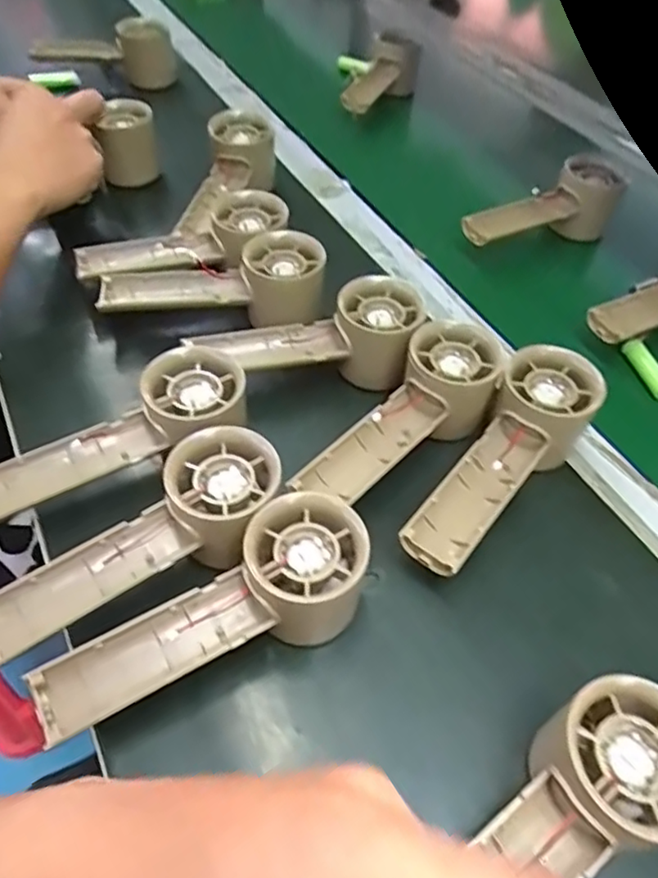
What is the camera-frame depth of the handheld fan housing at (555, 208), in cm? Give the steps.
Edges: (472, 244), (613, 165)
Real size across the line of sight: about 14.3 cm
Size in the image = sqrt((613 - 472)^2 + (244 - 165)^2) = 162 px
Focal length: about 610 px
Depth = focal length * real size / size in the image = 610 * 14.3 / 162 = 53.8 cm
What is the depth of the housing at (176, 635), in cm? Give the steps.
Edges: (46, 746), (364, 522)
Real size across the line of sight: about 18.1 cm
Size in the image = sqrt((364 - 46)^2 + (746 - 522)^2) = 389 px
Depth = focal length * real size / size in the image = 610 * 18.1 / 389 = 28.4 cm
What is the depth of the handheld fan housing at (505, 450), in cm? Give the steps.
Edges: (575, 352), (429, 570)
Real size across the line of sight: about 14.9 cm
Size in the image = sqrt((575 - 429)^2 + (570 - 352)^2) = 262 px
Depth = focal length * real size / size in the image = 610 * 14.9 / 262 = 34.7 cm
